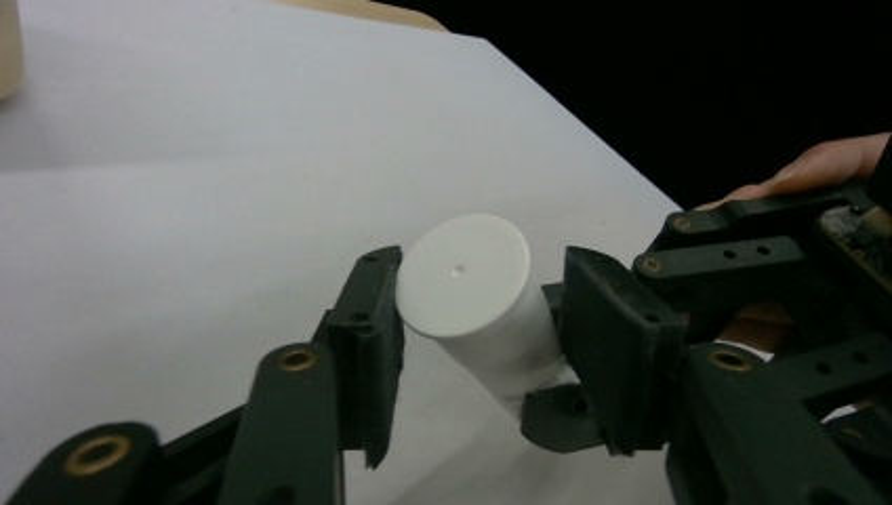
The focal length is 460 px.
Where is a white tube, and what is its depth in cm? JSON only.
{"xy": [478, 301], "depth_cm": 8.6}
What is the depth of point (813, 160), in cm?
14.3
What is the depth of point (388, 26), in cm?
44.1
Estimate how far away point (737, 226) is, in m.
0.141
